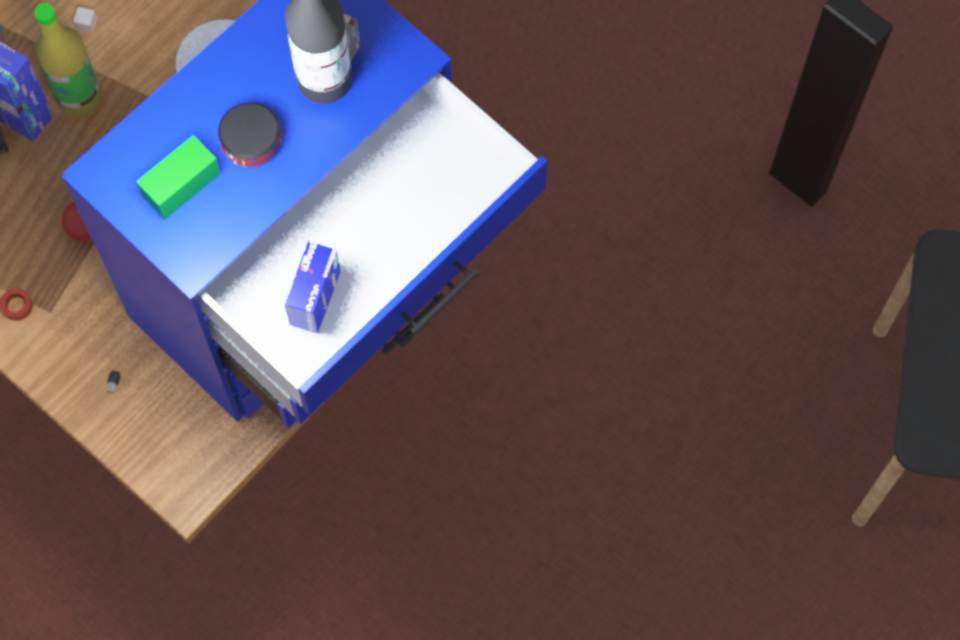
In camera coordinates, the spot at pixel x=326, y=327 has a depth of 2.84 m.
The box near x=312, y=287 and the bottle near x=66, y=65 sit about 0.76 m from each other.
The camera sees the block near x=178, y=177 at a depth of 2.74 m.
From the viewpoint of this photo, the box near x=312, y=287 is 2.77 m away.
